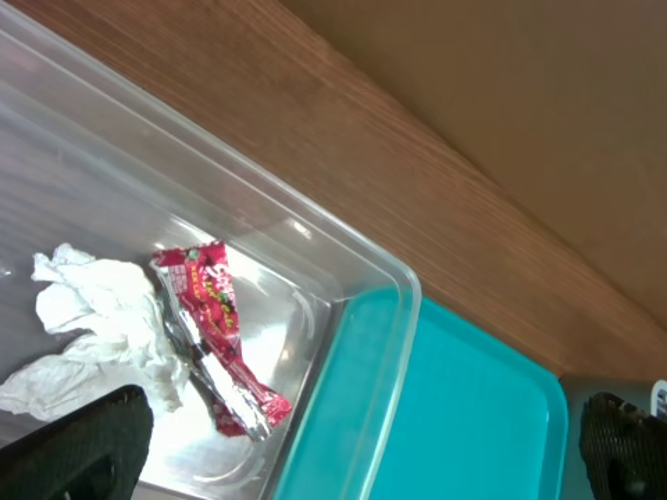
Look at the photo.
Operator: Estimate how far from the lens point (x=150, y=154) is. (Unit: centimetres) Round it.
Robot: 28 centimetres.
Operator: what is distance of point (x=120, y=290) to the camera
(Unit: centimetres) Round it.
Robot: 29 centimetres.
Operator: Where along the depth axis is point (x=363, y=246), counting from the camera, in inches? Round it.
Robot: 11 inches.
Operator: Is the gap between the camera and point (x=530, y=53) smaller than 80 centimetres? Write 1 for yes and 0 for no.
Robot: 1
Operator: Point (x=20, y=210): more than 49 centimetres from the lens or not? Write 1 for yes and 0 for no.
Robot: 0
